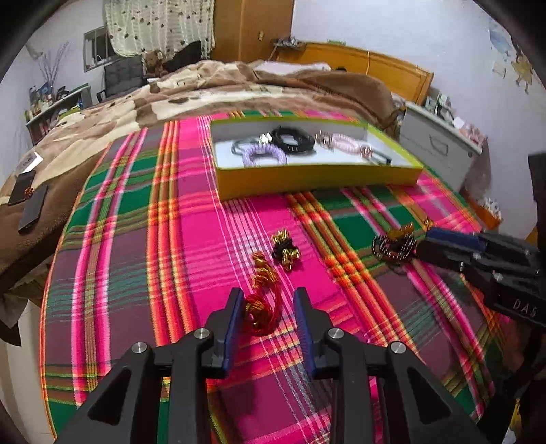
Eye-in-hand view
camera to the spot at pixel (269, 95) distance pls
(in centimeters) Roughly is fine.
73 cm

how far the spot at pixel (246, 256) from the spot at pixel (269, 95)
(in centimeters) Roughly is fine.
83 cm

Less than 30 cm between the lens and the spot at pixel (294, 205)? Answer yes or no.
yes

